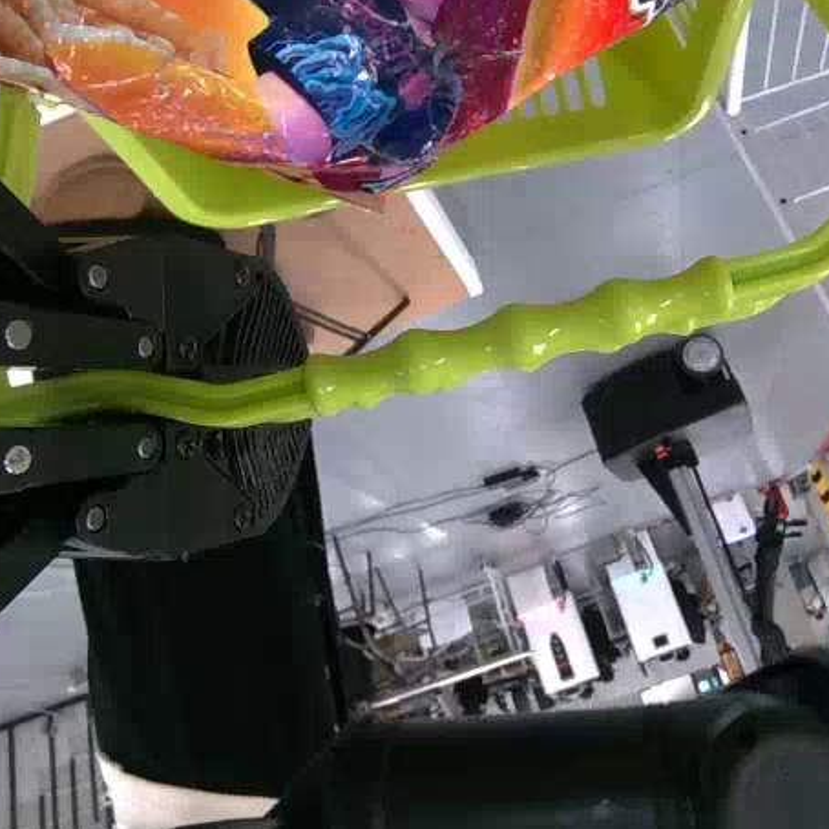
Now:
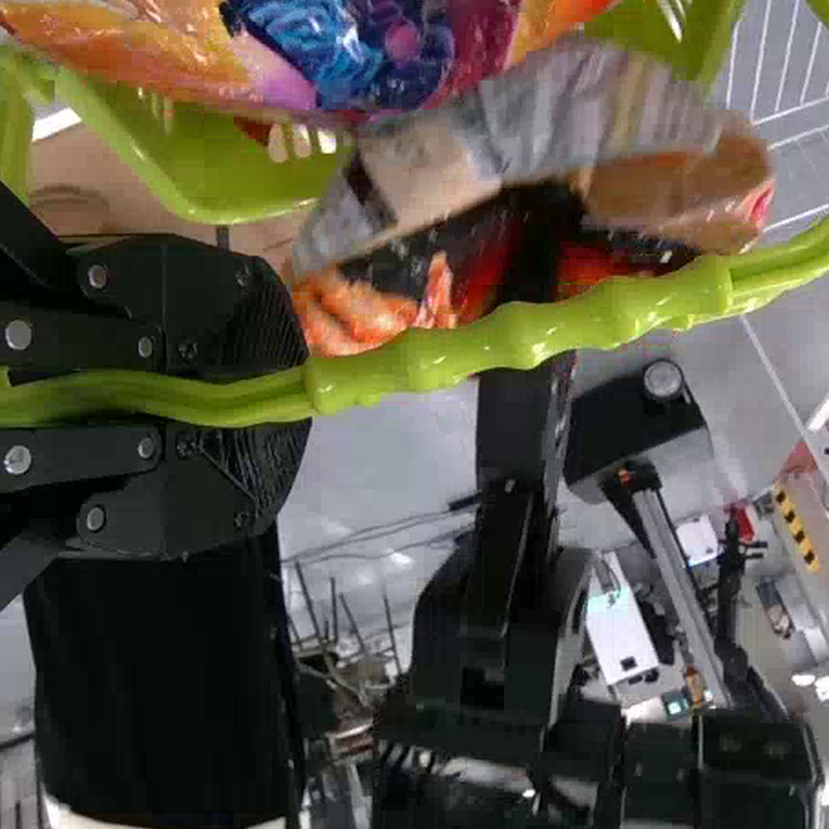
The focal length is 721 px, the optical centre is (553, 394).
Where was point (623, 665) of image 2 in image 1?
[655, 643]
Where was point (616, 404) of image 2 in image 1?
[652, 380]
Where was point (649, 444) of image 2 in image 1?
[686, 421]
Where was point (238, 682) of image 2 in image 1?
[281, 651]
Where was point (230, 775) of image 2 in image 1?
[275, 741]
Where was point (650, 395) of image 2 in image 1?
[689, 371]
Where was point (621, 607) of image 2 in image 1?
[653, 585]
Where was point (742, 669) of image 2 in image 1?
[779, 647]
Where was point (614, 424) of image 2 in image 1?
[651, 400]
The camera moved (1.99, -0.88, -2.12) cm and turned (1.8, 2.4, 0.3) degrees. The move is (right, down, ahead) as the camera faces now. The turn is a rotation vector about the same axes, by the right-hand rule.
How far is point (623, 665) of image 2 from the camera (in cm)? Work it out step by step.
In image 1: (655, 643)
Lens distortion: small
Corrected for the turn = (655, 643) rotated by (-1.8, -2.4, -0.3) degrees = (627, 667)
Shift in x = 627 - 623 = 4 px, too small to triangulate
Depth: about 568.1 cm
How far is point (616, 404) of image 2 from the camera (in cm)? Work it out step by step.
In image 1: (652, 380)
Lens distortion: small
Corrected for the turn = (652, 380) rotated by (-1.8, -2.4, -0.3) degrees = (621, 402)
Shift in x = 621 - 616 = 5 px, too small to triangulate
Depth: about 267.6 cm
